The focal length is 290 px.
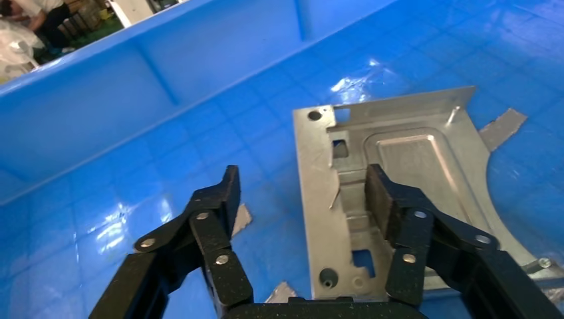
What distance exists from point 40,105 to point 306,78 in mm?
232

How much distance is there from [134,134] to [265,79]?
0.477 ft

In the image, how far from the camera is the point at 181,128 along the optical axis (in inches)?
11.39

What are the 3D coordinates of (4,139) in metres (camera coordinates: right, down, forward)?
(-0.229, -0.019, 0.236)

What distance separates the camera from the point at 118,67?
23.9cm

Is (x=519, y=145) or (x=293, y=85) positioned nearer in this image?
(x=519, y=145)

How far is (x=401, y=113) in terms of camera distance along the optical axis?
216mm

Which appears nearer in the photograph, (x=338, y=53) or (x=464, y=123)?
(x=464, y=123)

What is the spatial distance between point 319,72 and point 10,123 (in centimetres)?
27.1

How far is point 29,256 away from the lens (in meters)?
0.239

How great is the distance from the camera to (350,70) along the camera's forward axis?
11.35 inches

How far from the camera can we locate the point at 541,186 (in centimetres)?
19.1

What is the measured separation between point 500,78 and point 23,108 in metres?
0.393

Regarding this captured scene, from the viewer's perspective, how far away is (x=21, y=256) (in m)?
0.241

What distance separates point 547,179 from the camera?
0.193 metres

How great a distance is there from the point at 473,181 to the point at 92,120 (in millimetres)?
312

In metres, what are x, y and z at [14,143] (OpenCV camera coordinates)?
(-0.227, -0.016, 0.243)

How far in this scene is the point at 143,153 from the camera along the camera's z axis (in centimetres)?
28.0

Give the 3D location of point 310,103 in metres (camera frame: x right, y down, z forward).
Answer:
(0.026, -0.057, 0.275)

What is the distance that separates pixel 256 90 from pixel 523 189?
236 millimetres
